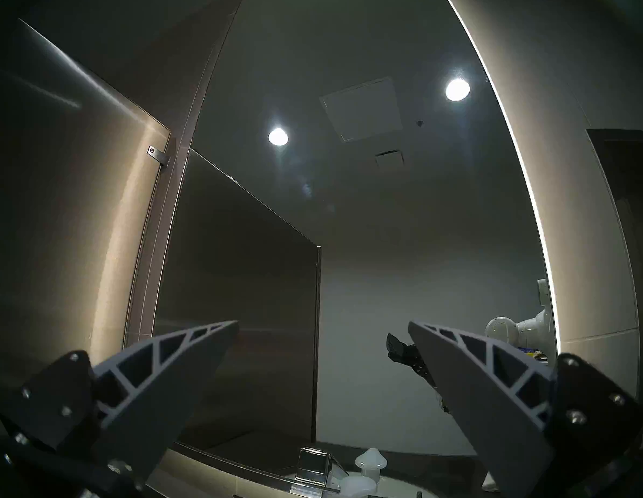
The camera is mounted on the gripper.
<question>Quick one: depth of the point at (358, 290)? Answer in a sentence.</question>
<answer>The point at (358, 290) is at a depth of 2.2m.</answer>
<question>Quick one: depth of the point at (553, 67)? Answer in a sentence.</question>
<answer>The point at (553, 67) is at a depth of 0.4m.</answer>
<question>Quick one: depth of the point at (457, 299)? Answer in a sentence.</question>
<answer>The point at (457, 299) is at a depth of 1.9m.</answer>
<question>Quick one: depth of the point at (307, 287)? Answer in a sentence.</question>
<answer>The point at (307, 287) is at a depth of 1.4m.</answer>
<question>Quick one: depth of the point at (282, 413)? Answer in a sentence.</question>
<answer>The point at (282, 413) is at a depth of 1.1m.</answer>
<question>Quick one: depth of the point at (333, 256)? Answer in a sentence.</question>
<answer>The point at (333, 256) is at a depth of 2.4m.</answer>
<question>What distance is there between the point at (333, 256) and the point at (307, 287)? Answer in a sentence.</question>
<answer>Between the point at (333, 256) and the point at (307, 287), the distance is 1.0m.</answer>
